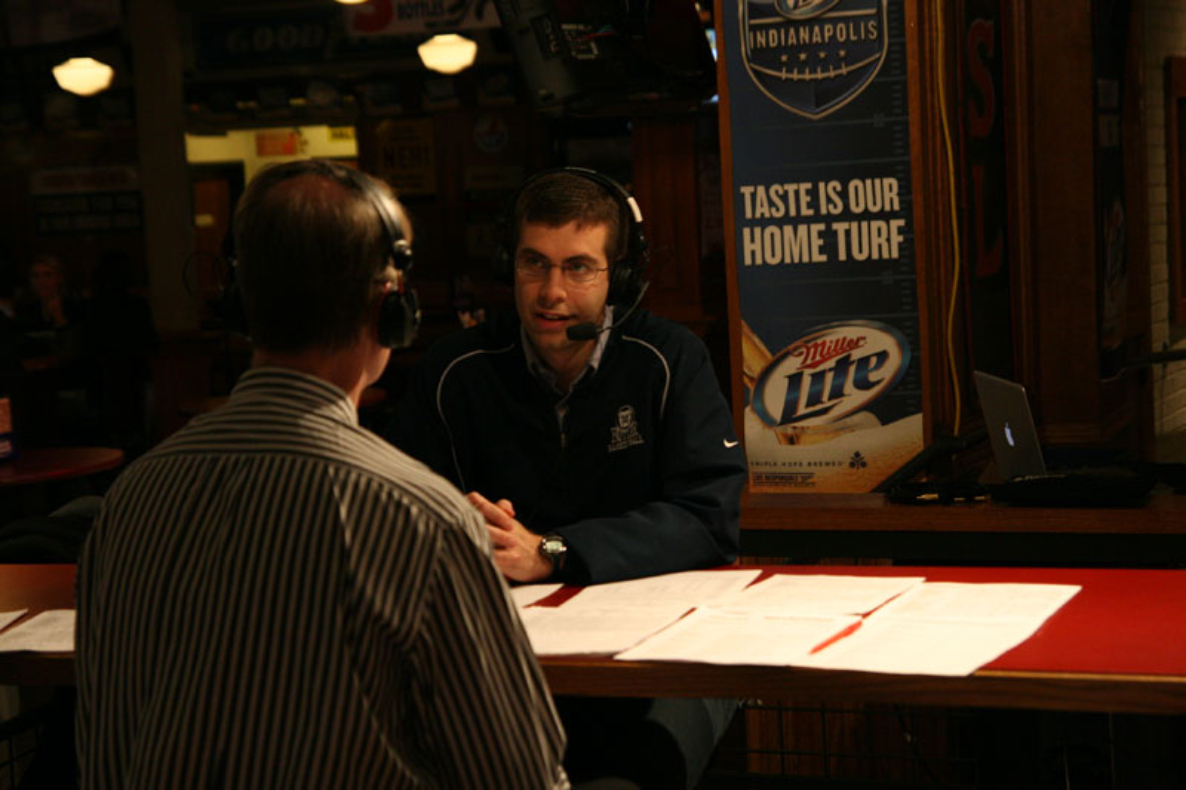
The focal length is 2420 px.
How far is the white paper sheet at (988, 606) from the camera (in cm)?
296.8
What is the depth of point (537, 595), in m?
3.12
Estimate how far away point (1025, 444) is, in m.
3.72
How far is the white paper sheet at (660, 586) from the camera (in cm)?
310.9
